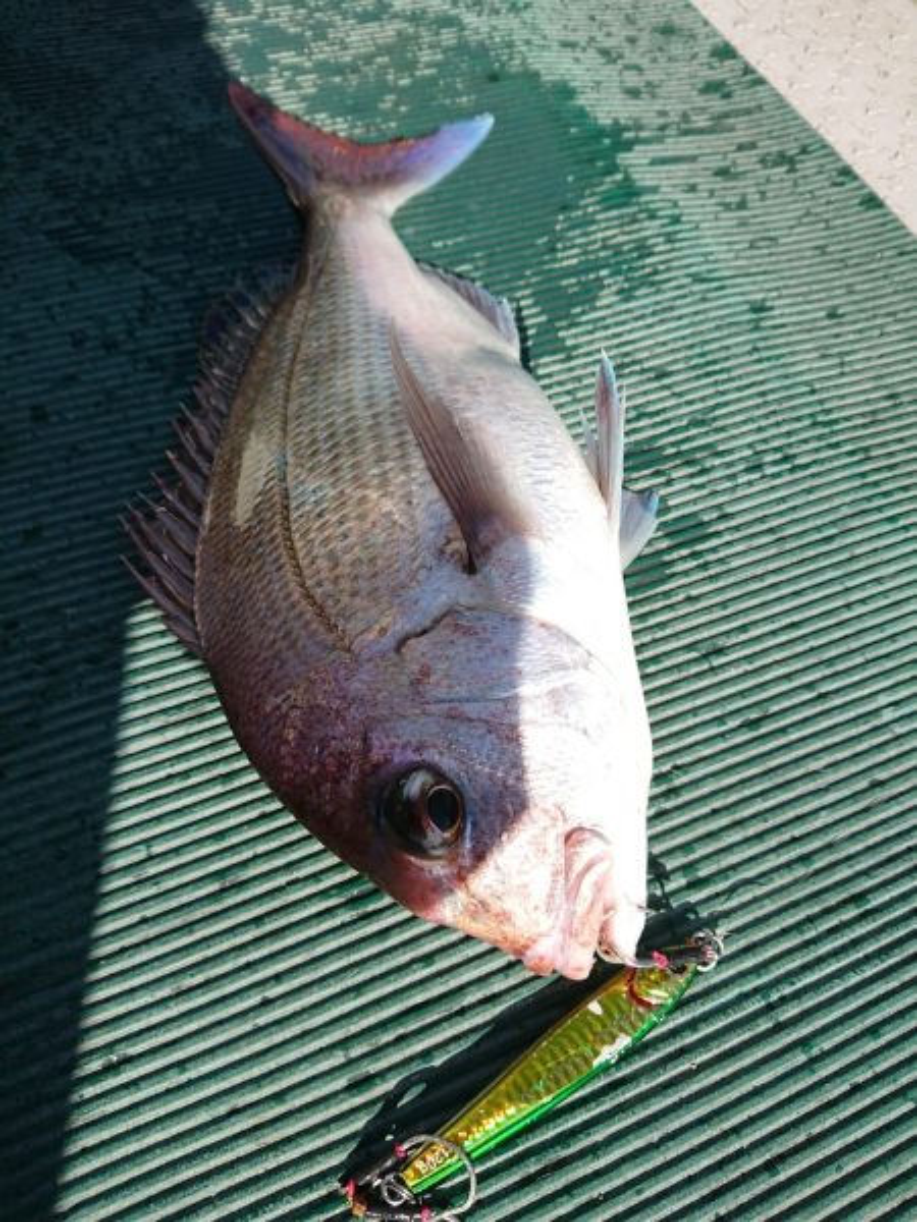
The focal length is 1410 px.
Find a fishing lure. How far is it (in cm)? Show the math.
Location: (536, 1082)
Edge pixels: (365, 1220), (716, 935)
Size in the image = √((716 − 365)² + (1220 − 935)²) = 452 px
Physical size ≈ 12.0 cm
Distance from the camera = focal length × physical size ÷ size in the image = 1410 × 12.0 ÷ 452 = 37.4 cm
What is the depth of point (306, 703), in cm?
34.9
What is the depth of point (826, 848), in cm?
42.5
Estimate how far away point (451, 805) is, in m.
0.33
